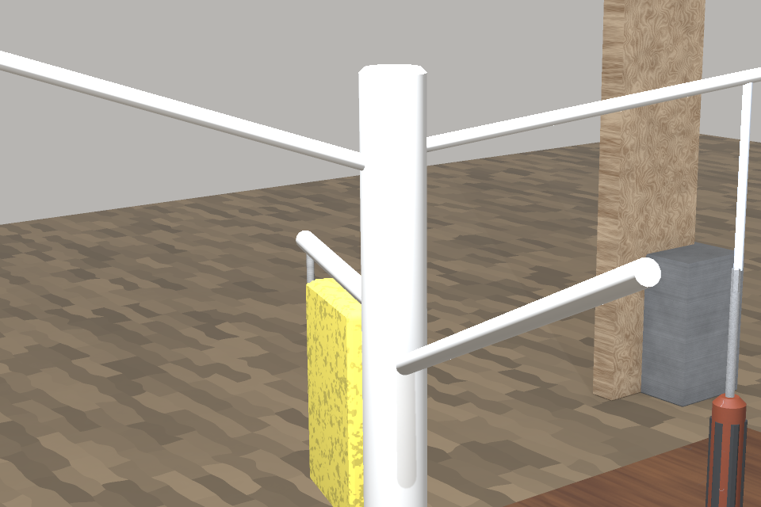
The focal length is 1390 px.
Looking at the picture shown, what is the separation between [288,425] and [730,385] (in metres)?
2.17

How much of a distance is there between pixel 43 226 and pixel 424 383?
415.5 centimetres

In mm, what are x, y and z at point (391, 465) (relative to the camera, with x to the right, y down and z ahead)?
(4, 80, 522)

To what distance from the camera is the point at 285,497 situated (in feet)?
7.76

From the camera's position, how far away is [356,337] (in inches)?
22.58

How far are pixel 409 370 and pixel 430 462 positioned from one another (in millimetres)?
2038

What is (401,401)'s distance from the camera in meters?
0.52

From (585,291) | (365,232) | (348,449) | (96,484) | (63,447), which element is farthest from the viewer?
(63,447)

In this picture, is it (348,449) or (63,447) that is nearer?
(348,449)

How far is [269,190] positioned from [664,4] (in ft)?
8.55

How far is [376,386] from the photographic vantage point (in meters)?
0.52

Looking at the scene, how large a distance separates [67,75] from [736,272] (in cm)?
27.8

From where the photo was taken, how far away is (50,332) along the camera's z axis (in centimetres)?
334.1

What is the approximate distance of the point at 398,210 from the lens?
0.50m

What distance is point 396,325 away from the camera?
509mm

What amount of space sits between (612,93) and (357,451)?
7.201ft

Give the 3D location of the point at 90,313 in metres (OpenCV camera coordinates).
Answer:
(-0.731, 0.151, 3.503)

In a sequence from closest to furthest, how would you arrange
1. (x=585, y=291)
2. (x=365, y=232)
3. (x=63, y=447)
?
1. (x=585, y=291)
2. (x=365, y=232)
3. (x=63, y=447)

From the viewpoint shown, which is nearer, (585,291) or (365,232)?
(585,291)

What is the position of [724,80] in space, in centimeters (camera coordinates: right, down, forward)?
(13.5, -6.8, 54.4)

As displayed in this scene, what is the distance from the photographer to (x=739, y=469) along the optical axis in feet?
1.91

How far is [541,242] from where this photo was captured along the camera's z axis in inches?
166.80

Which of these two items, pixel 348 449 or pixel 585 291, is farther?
pixel 348 449
